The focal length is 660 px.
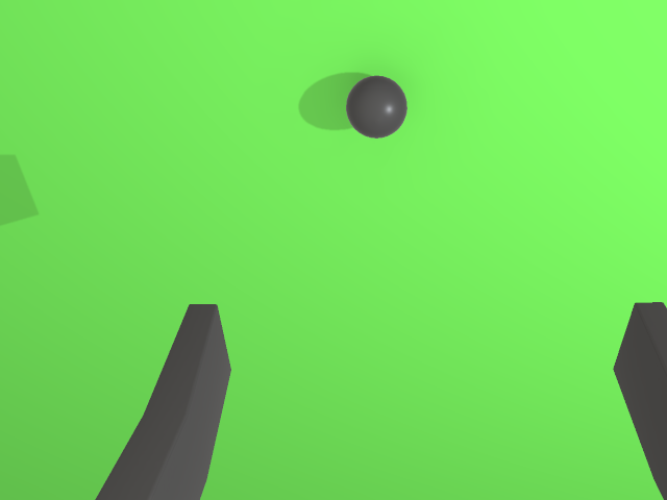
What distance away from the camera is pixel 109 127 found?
0.296 metres

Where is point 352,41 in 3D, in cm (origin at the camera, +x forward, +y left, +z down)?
(26.4, -0.8, -8.4)

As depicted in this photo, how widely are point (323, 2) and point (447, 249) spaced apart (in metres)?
0.135

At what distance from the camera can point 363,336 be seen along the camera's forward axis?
371mm

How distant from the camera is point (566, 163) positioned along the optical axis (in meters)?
0.294

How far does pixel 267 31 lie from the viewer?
0.264 m

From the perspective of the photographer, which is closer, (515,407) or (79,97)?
(79,97)

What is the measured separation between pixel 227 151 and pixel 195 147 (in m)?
0.014

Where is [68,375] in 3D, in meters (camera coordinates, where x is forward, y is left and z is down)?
(0.404, 0.158, 0.075)

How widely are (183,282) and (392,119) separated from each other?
154 mm

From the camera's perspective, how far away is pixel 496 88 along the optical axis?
0.273 meters

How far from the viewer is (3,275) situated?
355 millimetres

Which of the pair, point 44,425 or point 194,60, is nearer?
point 194,60

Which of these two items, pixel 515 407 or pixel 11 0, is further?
pixel 515 407

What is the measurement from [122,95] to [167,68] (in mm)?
25

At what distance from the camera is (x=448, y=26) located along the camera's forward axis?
25.8cm

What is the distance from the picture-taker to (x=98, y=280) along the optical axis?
1.160 ft

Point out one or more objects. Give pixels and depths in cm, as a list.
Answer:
- ball [376, 106]: 25.6 cm
